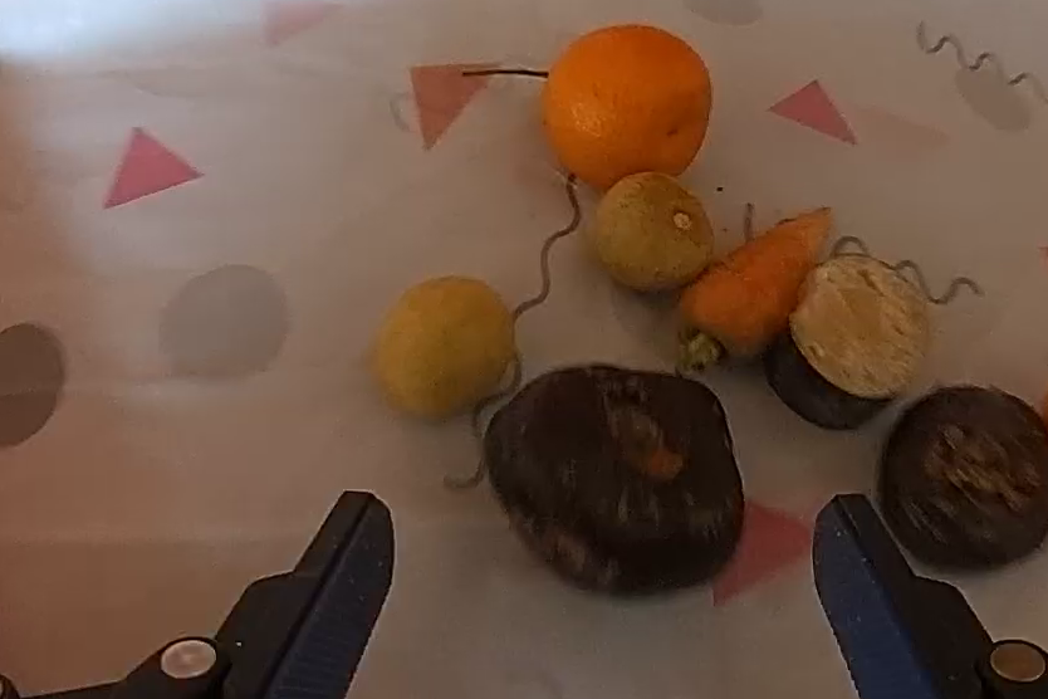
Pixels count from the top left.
the dark fruit seen at (612,469) grip opening (cm): 4.2
the yellow fruit seen at (445,345) width estimate (cm): 2.9
the yellow fruit seen at (445,345) range from camera (cm): 14.1
